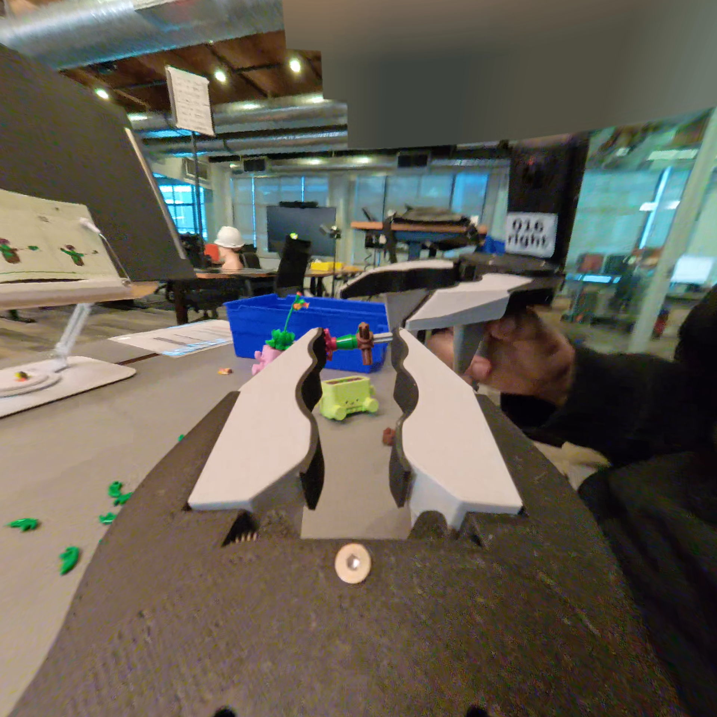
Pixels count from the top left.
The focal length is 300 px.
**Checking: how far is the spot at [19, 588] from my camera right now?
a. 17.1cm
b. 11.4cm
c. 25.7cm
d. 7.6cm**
a

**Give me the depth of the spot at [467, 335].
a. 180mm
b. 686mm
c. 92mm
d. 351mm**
a

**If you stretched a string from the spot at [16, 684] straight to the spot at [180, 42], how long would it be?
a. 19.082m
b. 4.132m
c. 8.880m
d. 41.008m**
b

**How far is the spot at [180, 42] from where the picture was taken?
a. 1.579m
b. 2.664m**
b

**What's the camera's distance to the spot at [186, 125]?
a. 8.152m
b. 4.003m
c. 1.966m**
c

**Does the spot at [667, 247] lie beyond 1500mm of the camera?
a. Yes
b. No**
a

